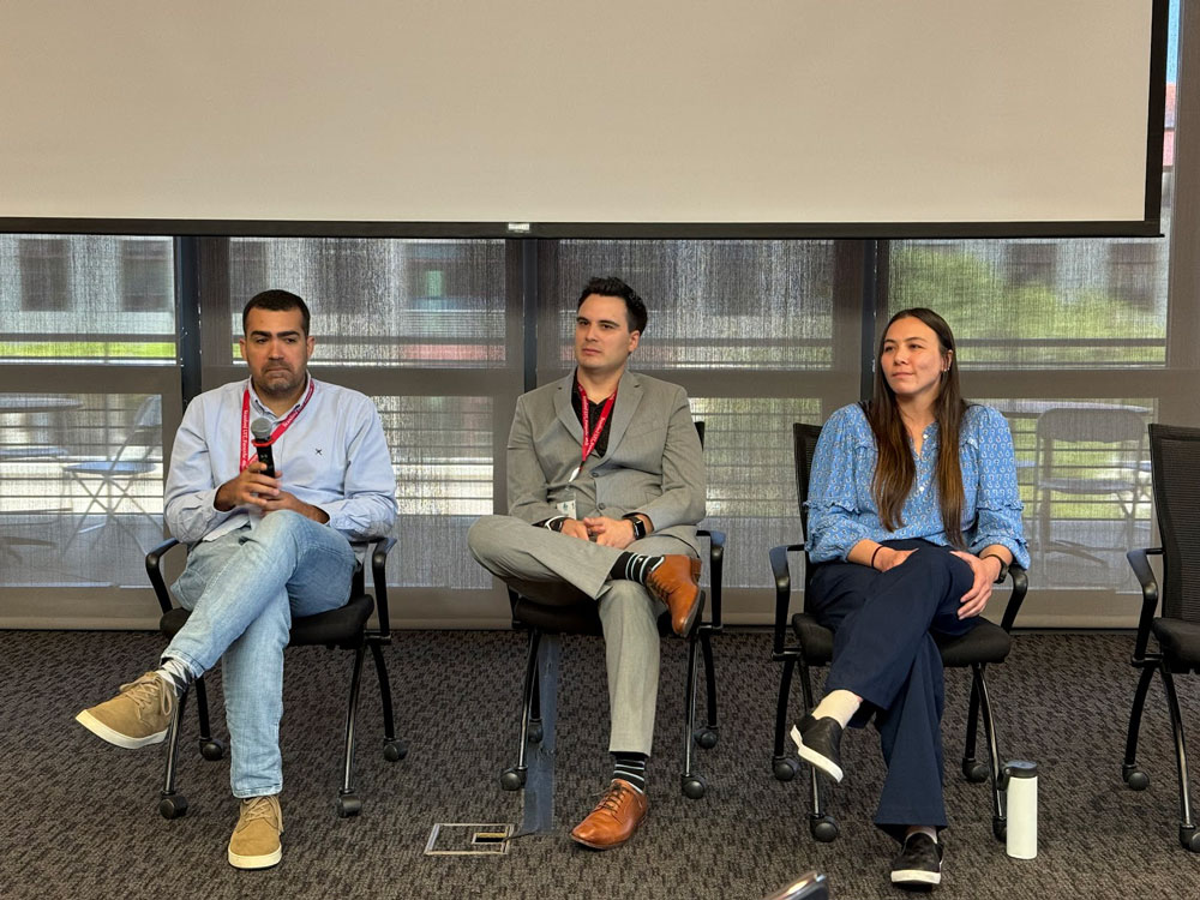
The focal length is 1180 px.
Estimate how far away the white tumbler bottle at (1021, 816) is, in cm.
272.7
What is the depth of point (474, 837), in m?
2.826
